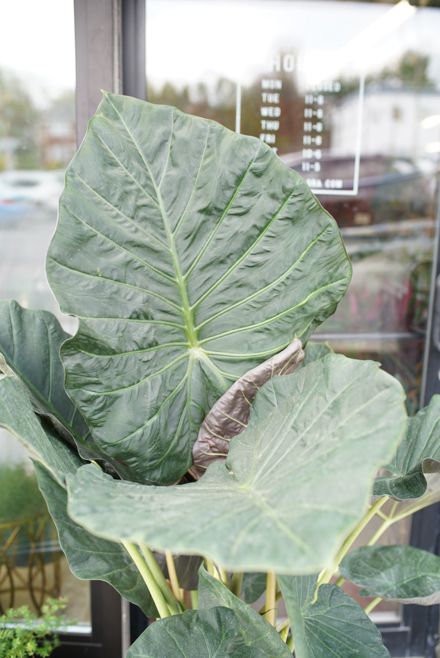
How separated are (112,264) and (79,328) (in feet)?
0.31

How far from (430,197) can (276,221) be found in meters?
1.00

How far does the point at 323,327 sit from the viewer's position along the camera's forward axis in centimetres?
144

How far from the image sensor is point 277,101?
1281 mm

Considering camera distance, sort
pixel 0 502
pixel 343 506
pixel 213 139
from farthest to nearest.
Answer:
pixel 0 502, pixel 213 139, pixel 343 506

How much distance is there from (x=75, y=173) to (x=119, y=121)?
9cm

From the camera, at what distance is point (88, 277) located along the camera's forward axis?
0.56 metres

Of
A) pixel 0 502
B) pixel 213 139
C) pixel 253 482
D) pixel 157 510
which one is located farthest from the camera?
pixel 0 502

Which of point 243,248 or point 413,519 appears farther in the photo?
point 413,519

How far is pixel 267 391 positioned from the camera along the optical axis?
23.3 inches

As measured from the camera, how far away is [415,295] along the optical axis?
1430mm

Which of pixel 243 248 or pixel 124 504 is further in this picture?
pixel 243 248

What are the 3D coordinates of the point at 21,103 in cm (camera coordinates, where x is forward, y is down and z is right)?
(131, -67, -59)

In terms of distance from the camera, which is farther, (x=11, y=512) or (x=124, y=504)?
(x=11, y=512)

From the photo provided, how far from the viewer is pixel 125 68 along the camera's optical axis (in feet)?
3.98

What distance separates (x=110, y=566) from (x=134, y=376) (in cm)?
30

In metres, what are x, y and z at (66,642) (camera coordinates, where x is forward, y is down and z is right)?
(1.35, 0.96, -0.47)

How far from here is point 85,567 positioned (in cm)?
63

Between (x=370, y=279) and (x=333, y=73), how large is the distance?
62 centimetres

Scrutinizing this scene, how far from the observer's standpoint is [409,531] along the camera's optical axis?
1.49 meters

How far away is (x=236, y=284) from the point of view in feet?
2.13

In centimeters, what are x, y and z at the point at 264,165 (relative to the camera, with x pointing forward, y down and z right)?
(58, -22, 6)

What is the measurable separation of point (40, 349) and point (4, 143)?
0.97 meters
